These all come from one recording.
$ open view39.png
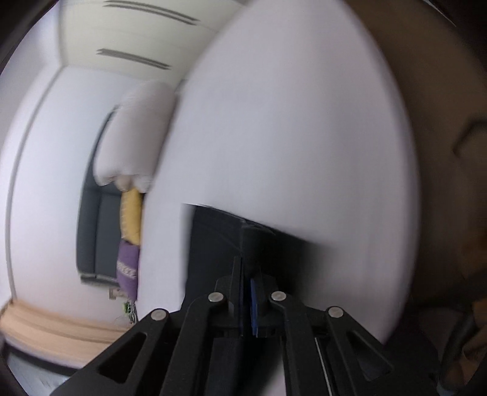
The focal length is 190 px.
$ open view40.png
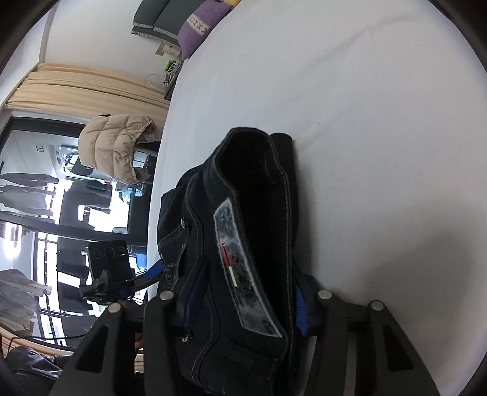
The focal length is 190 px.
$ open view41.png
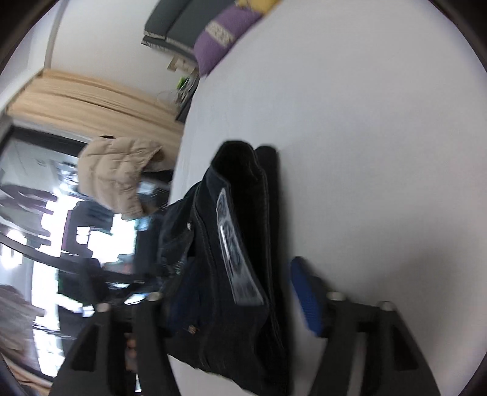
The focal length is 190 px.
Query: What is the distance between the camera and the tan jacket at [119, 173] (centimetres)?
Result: 106 centimeters
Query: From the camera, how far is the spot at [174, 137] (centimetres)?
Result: 163 centimeters
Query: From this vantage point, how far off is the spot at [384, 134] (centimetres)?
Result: 13 centimeters
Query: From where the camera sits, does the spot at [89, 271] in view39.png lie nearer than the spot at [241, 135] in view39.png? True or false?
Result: false
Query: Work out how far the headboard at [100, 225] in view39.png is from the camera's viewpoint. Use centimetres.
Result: 171 centimeters
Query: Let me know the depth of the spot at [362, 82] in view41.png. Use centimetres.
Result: 15 centimeters
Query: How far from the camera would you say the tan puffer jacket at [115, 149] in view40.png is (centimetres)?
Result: 117 centimeters
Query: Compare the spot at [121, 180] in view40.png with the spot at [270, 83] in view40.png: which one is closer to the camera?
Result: the spot at [270, 83] in view40.png
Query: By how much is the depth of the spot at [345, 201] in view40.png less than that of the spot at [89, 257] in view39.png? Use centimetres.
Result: 149 centimeters
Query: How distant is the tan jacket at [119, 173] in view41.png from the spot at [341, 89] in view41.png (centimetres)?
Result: 131 centimeters
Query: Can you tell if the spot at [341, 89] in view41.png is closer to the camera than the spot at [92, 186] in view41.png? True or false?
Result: true
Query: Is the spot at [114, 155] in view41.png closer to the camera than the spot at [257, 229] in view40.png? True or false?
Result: false
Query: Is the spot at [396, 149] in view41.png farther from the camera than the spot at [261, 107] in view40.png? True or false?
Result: false
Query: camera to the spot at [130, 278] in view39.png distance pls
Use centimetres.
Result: 116 centimeters
